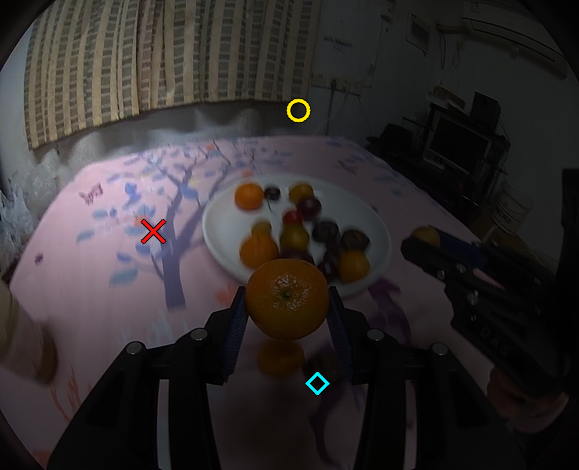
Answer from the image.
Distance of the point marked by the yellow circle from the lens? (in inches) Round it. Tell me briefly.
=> I'd say 41 in.
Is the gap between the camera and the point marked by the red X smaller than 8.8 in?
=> No.
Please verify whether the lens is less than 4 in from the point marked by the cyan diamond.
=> No.
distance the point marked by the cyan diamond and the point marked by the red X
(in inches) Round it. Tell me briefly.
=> The distance is about 11 in.
